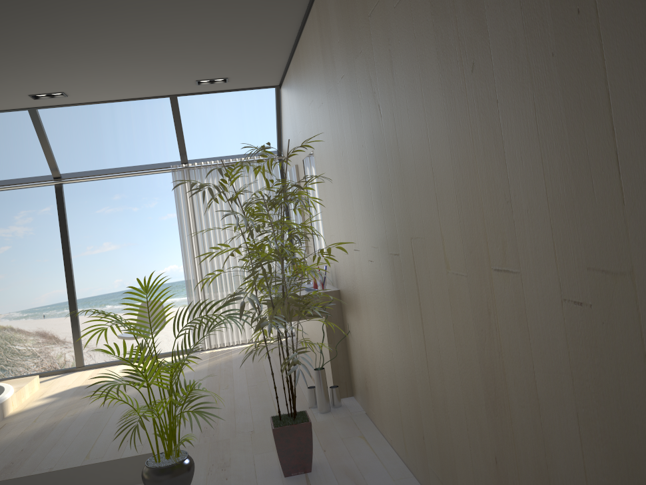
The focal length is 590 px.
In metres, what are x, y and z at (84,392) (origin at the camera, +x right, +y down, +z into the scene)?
(-2.19, 1.37, 5.48)

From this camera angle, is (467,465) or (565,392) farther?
(467,465)

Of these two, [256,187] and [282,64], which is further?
[256,187]

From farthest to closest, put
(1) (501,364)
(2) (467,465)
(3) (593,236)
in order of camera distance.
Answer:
(2) (467,465)
(1) (501,364)
(3) (593,236)

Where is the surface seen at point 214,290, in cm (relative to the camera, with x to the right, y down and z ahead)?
(-121, 53, 662)

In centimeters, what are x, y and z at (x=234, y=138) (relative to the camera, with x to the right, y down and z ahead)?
(-255, -297, 1672)

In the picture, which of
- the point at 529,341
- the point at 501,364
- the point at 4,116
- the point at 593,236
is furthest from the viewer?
the point at 4,116

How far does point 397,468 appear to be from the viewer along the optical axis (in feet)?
10.0

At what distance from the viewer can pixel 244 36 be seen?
442 centimetres

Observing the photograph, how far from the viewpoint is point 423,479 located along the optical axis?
9.21ft

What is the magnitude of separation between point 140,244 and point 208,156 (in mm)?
3114

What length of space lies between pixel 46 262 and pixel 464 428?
15.5 metres

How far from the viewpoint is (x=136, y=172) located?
643 cm

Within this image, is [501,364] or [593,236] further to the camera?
[501,364]

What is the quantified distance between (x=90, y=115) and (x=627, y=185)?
16824mm

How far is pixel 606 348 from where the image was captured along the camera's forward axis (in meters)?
1.26

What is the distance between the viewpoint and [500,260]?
66.4 inches

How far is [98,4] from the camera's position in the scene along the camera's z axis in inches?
137

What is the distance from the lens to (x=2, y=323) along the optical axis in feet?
49.0

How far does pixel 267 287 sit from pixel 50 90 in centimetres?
342

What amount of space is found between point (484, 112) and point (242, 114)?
15.7 metres

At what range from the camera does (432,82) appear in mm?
1990

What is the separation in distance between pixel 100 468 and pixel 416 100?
9.71ft
